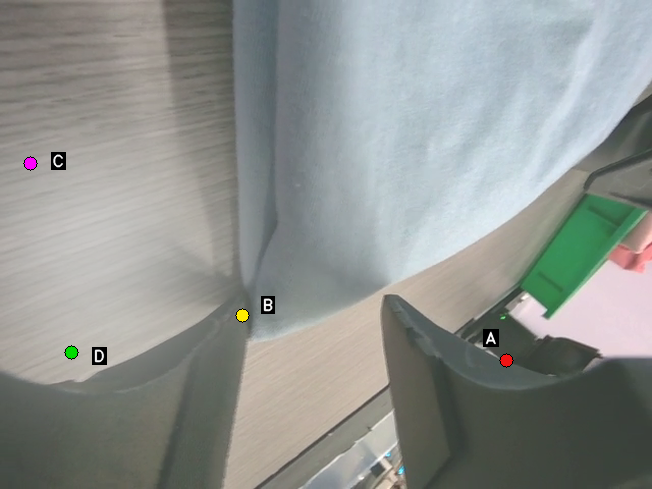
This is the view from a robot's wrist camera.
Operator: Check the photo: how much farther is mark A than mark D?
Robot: Depth difference is 44.9 cm.
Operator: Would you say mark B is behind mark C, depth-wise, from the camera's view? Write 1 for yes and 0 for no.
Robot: 1
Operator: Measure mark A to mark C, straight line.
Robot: I get 60.2 cm.
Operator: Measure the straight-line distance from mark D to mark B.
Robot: 4.9 cm or so.
